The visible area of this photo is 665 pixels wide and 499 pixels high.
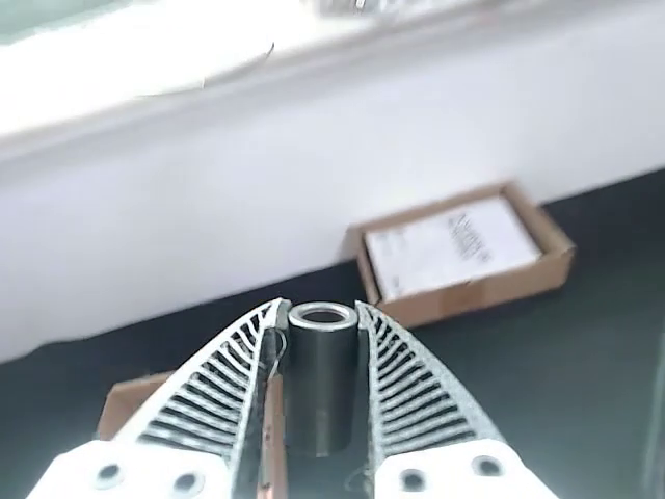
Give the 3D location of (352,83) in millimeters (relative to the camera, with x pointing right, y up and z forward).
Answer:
(21, 135, 400)

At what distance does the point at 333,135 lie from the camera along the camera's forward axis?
0.432m

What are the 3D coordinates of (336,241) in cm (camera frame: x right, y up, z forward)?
(0.9, 0.1, 52.6)

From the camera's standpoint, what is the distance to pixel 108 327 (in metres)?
0.559

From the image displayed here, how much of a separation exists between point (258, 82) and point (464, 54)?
17.3cm

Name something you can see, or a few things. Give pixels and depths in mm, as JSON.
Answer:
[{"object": "sleeve", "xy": [322, 400], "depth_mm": 122}]

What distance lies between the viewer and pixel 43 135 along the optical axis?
387 millimetres

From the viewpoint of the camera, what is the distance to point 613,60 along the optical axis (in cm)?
41.5

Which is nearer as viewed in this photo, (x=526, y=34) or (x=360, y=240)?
(x=526, y=34)

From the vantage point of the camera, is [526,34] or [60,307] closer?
[526,34]

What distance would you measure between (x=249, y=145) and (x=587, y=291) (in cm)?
33.5

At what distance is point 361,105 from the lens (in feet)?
1.363

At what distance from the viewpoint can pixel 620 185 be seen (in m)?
0.510

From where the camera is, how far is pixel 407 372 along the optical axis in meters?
0.101

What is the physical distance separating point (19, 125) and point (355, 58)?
27.8 centimetres

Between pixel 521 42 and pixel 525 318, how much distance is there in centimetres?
24.0

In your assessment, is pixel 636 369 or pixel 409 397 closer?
pixel 409 397

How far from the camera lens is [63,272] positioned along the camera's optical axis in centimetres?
49.1
